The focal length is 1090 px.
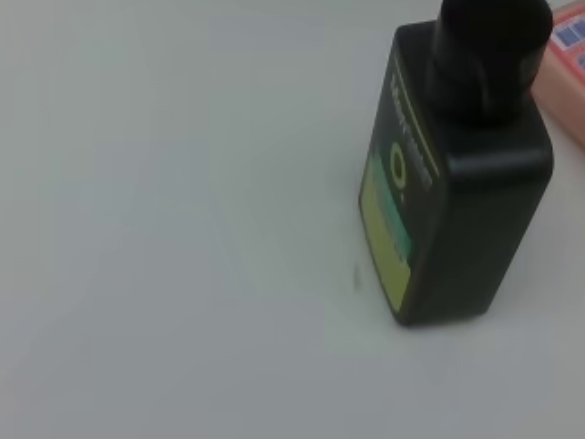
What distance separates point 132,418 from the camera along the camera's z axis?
382 mm

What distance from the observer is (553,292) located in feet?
1.398

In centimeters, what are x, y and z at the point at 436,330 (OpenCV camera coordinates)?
(5.3, 4.1, 41.2)

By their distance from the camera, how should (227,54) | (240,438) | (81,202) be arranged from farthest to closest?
(227,54), (81,202), (240,438)

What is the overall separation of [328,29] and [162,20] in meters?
0.075

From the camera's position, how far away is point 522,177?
0.336 m

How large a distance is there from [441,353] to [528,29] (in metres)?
0.137

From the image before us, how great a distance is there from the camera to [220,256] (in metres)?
0.421

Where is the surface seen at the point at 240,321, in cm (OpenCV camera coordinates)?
(-1.9, 3.8, 40.6)

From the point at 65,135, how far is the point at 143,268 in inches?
2.83

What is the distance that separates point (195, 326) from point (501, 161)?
13.4cm

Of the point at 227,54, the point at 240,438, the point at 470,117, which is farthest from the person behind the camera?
the point at 227,54

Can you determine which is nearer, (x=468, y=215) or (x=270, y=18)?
(x=468, y=215)

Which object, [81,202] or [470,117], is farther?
[81,202]

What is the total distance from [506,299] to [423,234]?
7.6 cm

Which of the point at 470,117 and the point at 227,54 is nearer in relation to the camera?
the point at 470,117

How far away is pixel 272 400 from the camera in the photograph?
391mm

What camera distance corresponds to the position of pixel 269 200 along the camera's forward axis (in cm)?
43.8

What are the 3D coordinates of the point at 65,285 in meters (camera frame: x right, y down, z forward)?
(-0.085, 0.025, 0.408)

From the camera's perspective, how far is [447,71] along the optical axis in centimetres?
32.7

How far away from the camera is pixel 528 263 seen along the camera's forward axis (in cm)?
43.2

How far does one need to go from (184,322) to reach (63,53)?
0.143 metres

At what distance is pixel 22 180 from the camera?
1.417ft
